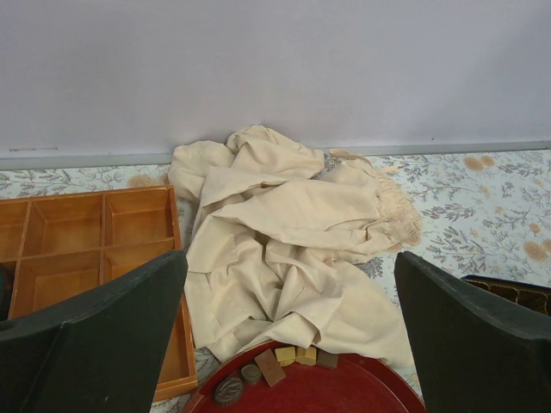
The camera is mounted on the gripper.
closest between the point at 253,378 and the point at 127,173 ... the point at 253,378
depth of the point at 76,138 ... 571 mm
the point at 361,46 distance to camera ... 529 mm
Distance (the point at 386,355, the point at 102,166) ... 485 mm
